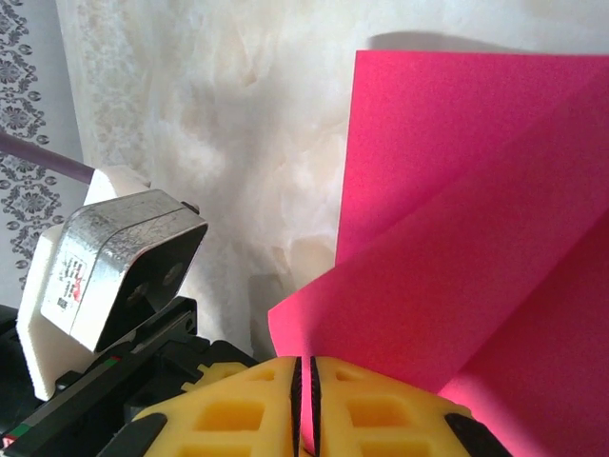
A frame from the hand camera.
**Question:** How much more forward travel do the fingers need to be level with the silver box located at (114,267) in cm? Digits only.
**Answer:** 2.0

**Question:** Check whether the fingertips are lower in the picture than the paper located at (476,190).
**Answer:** Yes

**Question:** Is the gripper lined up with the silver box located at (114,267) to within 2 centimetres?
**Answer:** No

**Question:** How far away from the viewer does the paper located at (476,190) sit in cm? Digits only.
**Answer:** 6.8

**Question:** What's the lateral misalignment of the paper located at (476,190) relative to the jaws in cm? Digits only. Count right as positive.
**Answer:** 3.1

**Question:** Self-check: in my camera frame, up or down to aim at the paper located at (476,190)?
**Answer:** up

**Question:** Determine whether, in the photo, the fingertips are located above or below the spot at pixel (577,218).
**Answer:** Below

